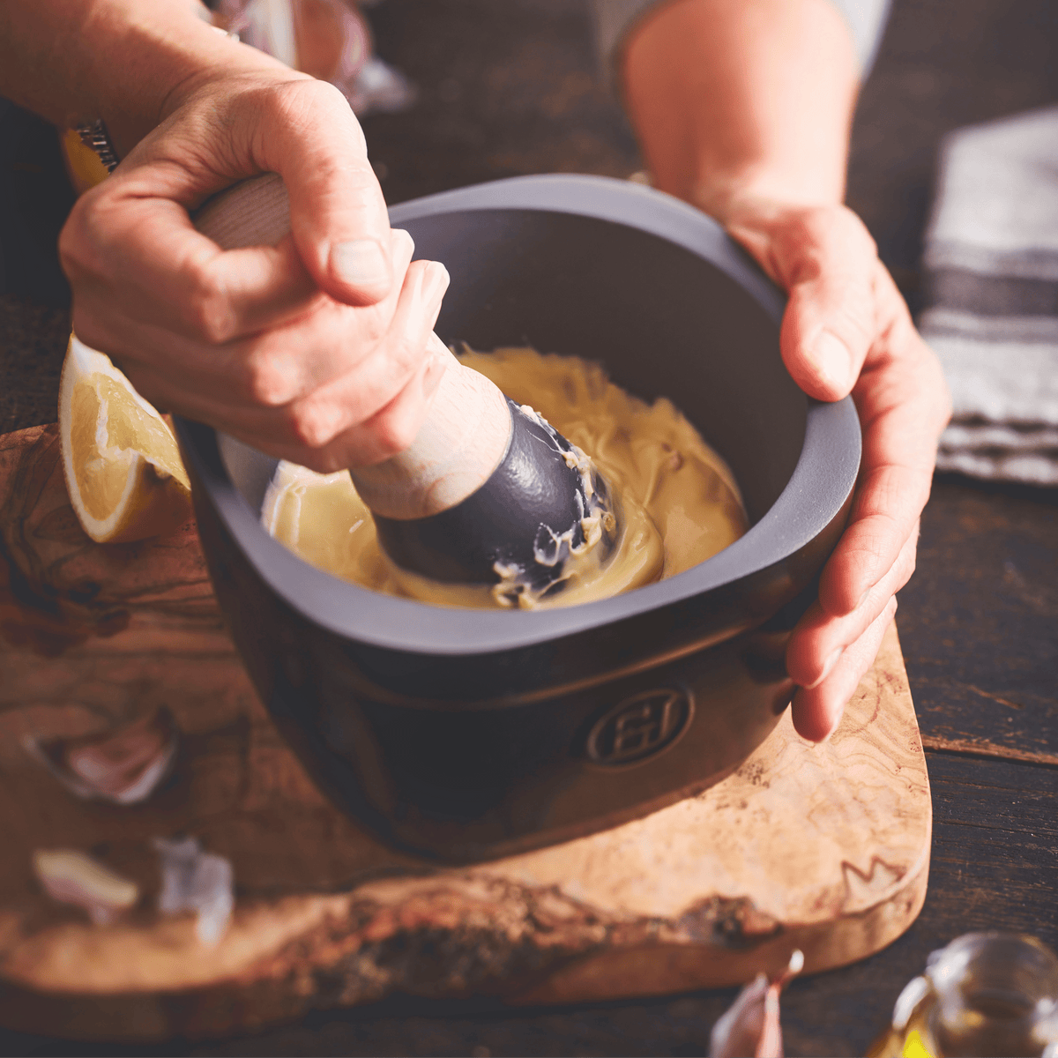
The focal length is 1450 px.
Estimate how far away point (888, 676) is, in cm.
42.7
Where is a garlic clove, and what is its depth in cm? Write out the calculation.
Location: (84, 882)
Opposite edges: (33, 858), (131, 905)
Size in pixels = √((131 − 33)² + (905 − 858)²) = 109 px
Actual size ≈ 2.7 cm
Distance = focal length × actual size ÷ size in pixels = 1450 × 2.7 ÷ 109 = 35.9 cm
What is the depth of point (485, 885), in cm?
37.1
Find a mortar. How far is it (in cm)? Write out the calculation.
Location: (573, 668)
Opposite edges: (393, 843), (721, 234)
Size in pixels = √((721 − 393)² + (843 − 234)²) = 692 px
Actual size ≈ 16.8 cm
Distance = focal length × actual size ÷ size in pixels = 1450 × 16.8 ÷ 692 = 35.2 cm
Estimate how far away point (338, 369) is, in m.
0.33
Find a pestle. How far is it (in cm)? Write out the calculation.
Location: (454, 459)
Opposite edges: (219, 196), (562, 577)
Size in pixels = √((562 − 219)² + (577 − 196)²) = 513 px
Actual size ≈ 13.4 cm
Distance = focal length × actual size ÷ size in pixels = 1450 × 13.4 ÷ 513 = 37.9 cm
